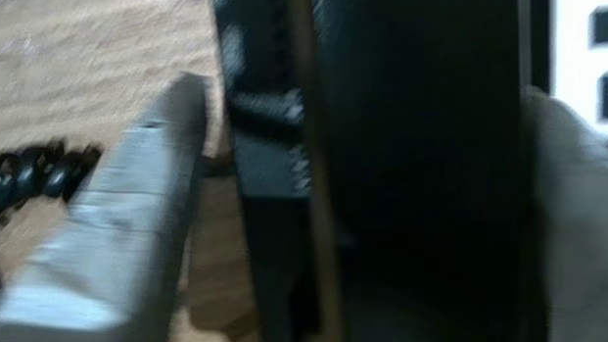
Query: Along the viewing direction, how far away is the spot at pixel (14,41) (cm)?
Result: Roughly 17.5 cm from the viewpoint.
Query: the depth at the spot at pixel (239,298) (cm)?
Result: Close to 18.8 cm.
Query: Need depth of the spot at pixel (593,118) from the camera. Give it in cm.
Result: About 13.0 cm.
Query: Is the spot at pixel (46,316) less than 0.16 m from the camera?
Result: yep
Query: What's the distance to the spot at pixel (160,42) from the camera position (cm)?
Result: Roughly 17.5 cm.
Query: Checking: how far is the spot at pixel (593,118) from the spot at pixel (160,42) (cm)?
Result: That's roughly 11.2 cm.
